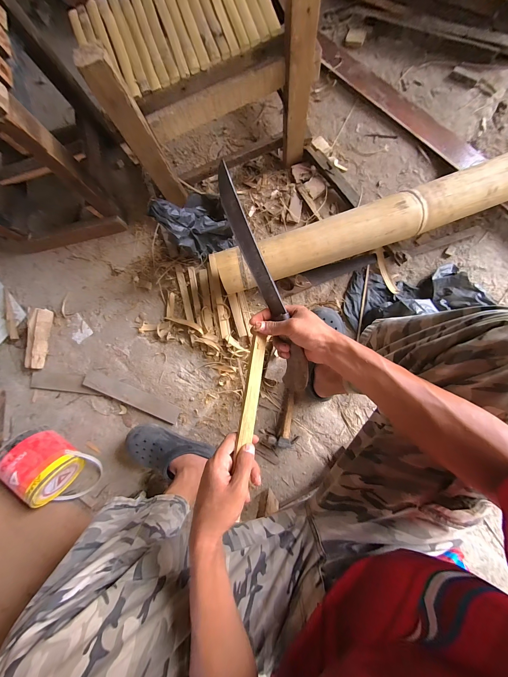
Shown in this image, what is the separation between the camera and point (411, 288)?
0.73 meters

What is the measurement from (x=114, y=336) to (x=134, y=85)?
64.3 cm

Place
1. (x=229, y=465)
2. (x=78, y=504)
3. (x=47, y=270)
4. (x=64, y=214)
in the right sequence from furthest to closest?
(x=64, y=214) > (x=47, y=270) > (x=78, y=504) > (x=229, y=465)

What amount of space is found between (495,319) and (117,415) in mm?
923

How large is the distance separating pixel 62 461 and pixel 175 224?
0.70 m

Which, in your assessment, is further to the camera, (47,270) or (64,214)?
(64,214)

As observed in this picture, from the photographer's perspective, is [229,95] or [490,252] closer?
[229,95]

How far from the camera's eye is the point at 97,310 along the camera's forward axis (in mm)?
831

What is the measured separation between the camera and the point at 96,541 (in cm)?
45.6

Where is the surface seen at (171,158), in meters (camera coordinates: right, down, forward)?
(-0.291, -0.635, 0.858)

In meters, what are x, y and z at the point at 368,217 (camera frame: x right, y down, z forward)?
(0.288, -0.304, 0.614)

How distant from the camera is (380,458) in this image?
14.58 inches

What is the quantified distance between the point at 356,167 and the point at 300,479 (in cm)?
98.5

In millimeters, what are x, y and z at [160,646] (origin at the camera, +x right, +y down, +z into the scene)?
(-119, 390, 309)

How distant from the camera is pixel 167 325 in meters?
0.78

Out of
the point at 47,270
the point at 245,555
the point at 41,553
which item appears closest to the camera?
the point at 245,555

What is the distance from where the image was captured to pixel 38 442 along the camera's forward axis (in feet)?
2.25

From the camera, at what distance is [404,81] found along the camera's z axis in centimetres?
77.8

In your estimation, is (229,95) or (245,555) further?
(229,95)

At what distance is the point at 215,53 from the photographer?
502mm

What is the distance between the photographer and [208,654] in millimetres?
271

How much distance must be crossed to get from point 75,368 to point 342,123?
1.19m

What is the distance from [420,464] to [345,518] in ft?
0.46
